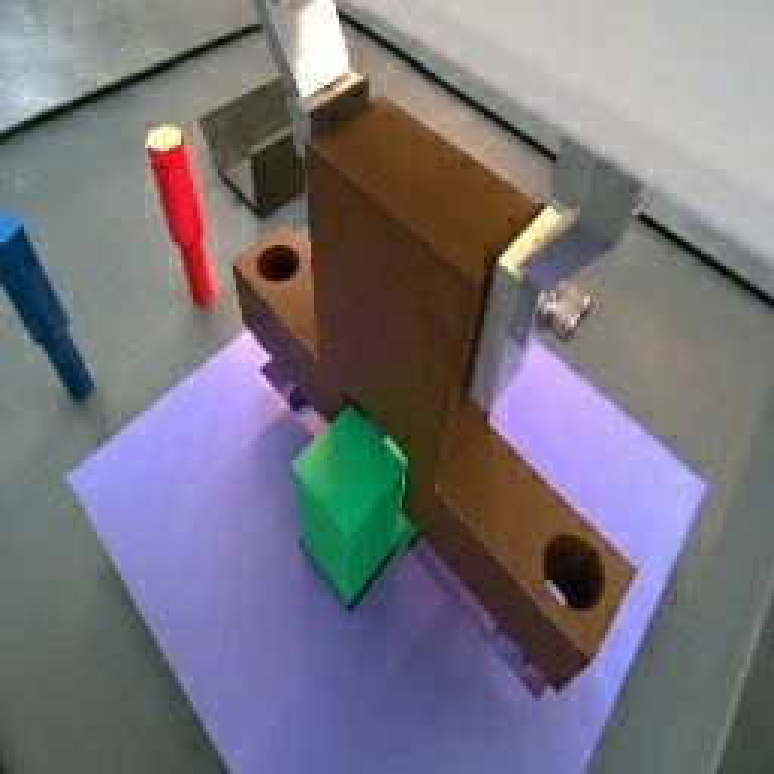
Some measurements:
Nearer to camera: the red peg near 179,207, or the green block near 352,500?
the green block
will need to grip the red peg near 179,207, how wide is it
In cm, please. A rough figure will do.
roughly 2 cm
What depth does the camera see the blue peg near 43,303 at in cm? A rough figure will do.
roughly 26 cm
